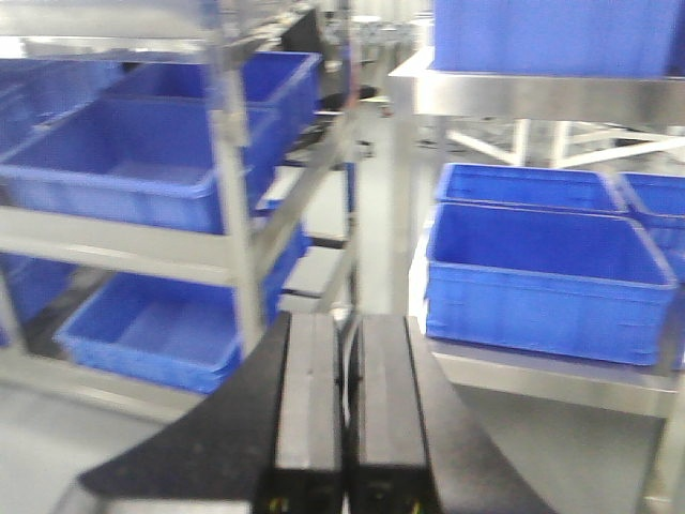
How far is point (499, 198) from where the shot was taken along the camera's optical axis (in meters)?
1.542

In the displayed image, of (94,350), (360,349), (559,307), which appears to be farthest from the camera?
(94,350)

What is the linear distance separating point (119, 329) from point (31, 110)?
0.572m

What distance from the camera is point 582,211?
119.0 centimetres

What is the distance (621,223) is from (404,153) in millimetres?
614

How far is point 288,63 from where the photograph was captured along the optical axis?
5.016 feet

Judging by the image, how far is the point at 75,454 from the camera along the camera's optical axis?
4.145 ft

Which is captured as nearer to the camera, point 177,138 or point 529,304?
point 529,304

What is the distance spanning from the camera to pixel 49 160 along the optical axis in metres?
1.154

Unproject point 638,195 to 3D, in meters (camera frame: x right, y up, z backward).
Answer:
(0.814, 0.102, -1.405)

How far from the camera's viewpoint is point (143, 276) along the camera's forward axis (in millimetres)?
1471

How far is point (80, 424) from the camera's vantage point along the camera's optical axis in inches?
53.18

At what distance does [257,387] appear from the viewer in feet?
0.284

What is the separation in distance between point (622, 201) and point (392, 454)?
4.743ft

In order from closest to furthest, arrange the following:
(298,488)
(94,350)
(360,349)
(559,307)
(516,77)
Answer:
1. (298,488)
2. (360,349)
3. (516,77)
4. (559,307)
5. (94,350)

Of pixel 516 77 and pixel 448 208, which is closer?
pixel 516 77

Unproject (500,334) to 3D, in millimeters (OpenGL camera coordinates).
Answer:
(313, -182, -968)

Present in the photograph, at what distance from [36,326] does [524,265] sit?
1.529m

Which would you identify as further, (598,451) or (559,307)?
(598,451)

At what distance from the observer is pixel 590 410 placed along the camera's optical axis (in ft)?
4.531

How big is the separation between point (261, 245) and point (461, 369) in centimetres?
42.6

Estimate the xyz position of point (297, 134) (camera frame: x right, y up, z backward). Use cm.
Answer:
(-8.3, 26.5, -141.1)

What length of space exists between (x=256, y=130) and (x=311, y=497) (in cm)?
112.2
